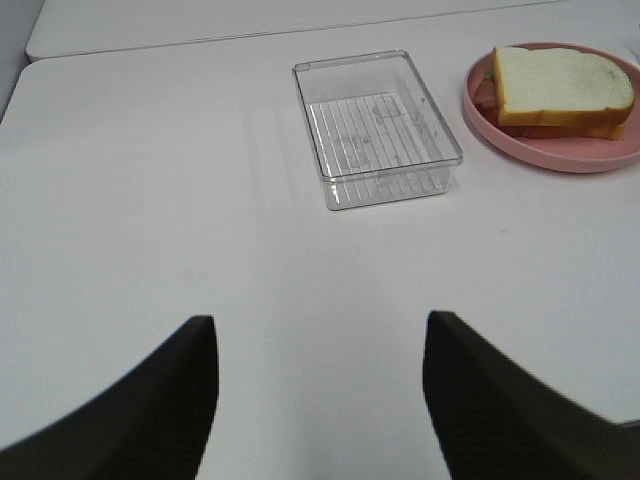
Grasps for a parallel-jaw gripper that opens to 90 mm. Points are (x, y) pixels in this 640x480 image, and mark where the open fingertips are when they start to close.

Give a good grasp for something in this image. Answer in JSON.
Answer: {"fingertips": [[293, 147], [326, 145]]}

